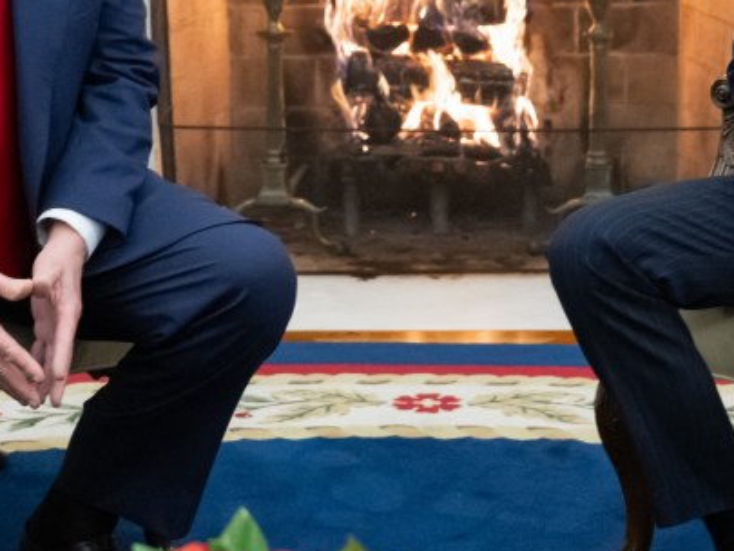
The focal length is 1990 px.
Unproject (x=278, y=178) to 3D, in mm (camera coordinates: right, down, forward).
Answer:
(-193, -212, 4350)

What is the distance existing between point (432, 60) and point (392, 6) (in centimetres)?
15

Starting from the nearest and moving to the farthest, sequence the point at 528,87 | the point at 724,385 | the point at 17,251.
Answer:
the point at 17,251 → the point at 724,385 → the point at 528,87

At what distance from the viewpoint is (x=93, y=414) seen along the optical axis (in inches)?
95.5

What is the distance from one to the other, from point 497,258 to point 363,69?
1.64 ft

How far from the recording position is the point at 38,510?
2.55 metres

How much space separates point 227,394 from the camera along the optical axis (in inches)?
95.6

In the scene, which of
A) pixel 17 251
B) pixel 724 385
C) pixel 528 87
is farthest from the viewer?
pixel 528 87

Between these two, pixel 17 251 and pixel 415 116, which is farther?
pixel 415 116

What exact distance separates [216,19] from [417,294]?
76 centimetres

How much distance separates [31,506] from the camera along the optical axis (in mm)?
2939

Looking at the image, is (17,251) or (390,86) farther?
(390,86)

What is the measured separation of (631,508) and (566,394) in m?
0.84

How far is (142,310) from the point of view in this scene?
2368mm

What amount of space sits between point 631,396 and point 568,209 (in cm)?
200

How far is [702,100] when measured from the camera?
428 centimetres

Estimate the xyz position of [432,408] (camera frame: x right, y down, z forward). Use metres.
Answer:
(0.11, 0.22, 3.34)

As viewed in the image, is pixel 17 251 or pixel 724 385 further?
pixel 724 385

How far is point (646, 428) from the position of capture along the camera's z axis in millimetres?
2358

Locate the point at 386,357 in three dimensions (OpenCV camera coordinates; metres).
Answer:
(0.04, 0.15, 3.65)

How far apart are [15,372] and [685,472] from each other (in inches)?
30.7

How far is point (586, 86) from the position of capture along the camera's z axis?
429cm

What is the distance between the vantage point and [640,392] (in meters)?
2.36
